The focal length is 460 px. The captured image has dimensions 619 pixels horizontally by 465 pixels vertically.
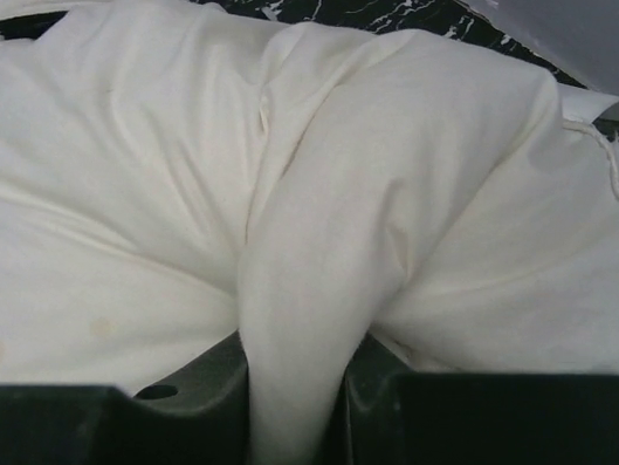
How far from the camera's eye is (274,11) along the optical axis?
0.54 meters

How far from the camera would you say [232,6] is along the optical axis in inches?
21.71

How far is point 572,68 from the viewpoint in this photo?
1.385 ft

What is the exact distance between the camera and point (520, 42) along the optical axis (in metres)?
0.45

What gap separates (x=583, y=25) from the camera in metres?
0.39

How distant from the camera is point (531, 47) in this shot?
443 millimetres

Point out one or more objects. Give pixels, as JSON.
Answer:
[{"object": "pillow", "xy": [308, 204]}]

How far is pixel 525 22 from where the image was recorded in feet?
1.46

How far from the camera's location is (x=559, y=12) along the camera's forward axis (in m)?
0.41
